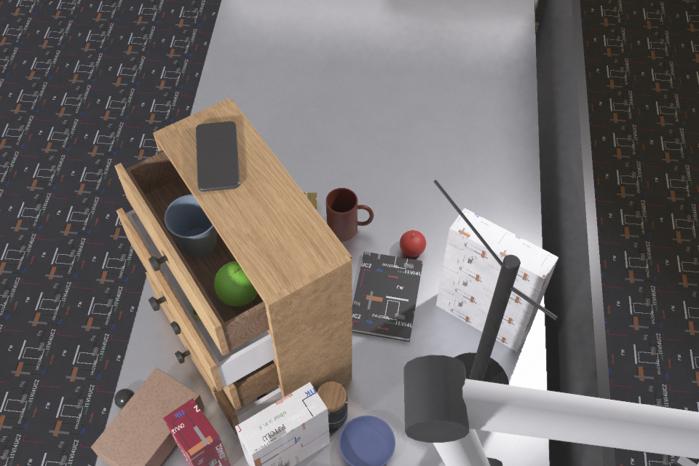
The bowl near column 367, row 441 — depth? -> 1.65 m
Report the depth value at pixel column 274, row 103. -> 2.15 m
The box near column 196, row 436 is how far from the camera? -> 1.48 m
